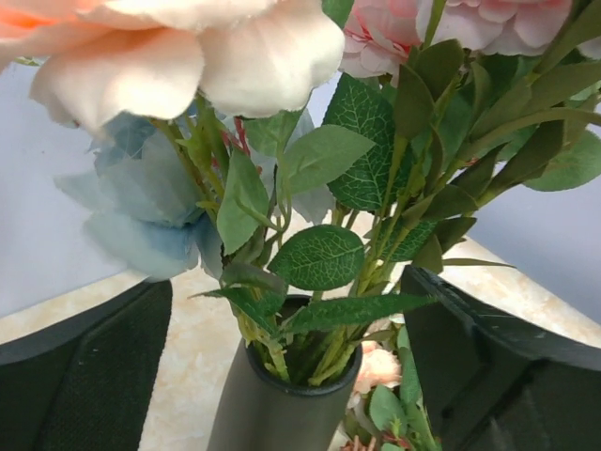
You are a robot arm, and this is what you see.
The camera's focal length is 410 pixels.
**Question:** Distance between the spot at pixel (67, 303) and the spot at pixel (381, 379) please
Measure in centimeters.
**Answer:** 36.5 cm

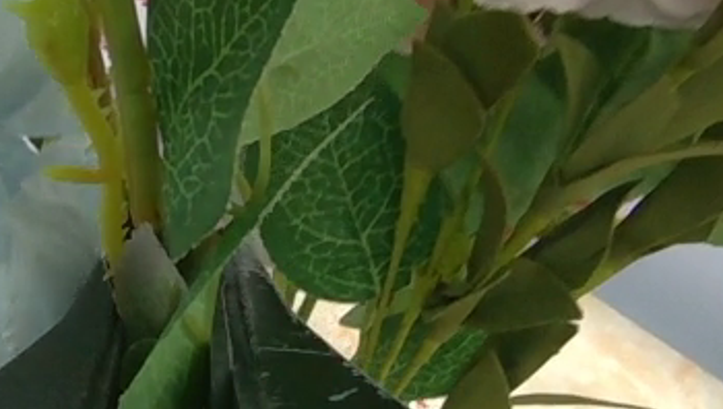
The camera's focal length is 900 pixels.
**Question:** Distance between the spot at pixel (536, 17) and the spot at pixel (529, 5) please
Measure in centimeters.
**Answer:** 0.4 cm

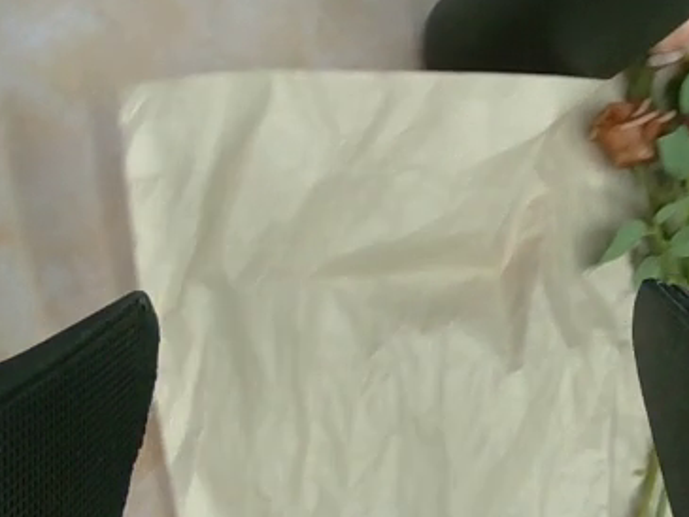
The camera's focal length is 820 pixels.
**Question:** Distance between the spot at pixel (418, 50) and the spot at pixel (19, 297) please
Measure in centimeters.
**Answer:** 25.0 cm

